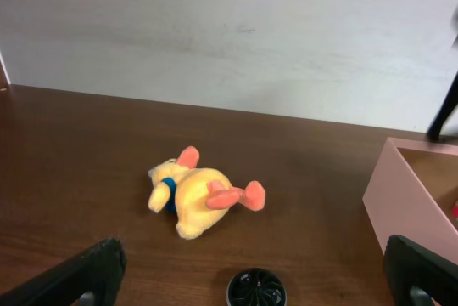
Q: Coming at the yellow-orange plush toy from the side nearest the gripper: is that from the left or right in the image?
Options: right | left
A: right
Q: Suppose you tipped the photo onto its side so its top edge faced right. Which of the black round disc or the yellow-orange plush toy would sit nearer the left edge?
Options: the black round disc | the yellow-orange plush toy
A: the black round disc
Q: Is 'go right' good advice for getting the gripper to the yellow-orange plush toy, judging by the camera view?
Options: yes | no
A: no
